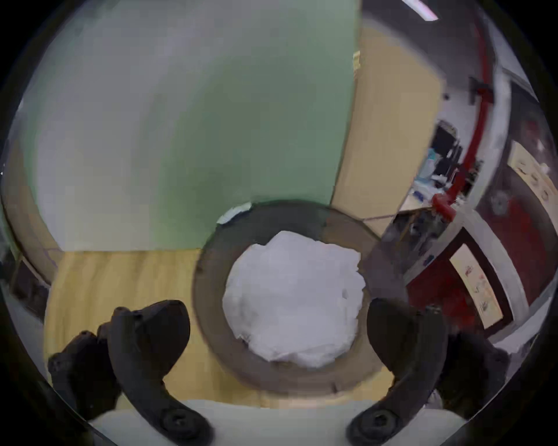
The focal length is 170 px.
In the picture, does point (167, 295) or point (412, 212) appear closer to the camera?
point (167, 295)

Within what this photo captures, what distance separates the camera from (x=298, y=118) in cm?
26.9

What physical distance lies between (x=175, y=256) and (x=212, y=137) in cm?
33.5

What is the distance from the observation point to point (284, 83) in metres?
0.222

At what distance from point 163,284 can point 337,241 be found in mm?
449

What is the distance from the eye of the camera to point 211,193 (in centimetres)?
33.5

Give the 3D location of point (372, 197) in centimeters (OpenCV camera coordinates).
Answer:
(31.4, -8.7, 49.5)

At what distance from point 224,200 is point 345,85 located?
14.05 inches

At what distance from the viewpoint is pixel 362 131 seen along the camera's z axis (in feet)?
1.089

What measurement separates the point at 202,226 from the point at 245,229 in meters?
0.136

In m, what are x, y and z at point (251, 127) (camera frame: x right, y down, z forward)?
(-0.049, -0.175, 0.265)

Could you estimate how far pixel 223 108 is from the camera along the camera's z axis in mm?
232

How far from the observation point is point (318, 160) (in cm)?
33.3

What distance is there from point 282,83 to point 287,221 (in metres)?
0.286

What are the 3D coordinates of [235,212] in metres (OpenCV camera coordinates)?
(-0.092, -0.023, 0.338)

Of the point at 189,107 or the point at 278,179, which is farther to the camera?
the point at 278,179

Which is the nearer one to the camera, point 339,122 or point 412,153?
point 339,122

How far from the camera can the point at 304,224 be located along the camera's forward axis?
388 millimetres

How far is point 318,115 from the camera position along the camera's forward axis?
10.59 inches

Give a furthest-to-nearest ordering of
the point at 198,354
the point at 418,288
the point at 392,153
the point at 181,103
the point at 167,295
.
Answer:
the point at 418,288
the point at 392,153
the point at 167,295
the point at 198,354
the point at 181,103

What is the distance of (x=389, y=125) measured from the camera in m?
0.328

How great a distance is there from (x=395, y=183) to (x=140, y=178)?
0.745 metres

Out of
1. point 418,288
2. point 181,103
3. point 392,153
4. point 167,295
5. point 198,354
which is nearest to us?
point 181,103
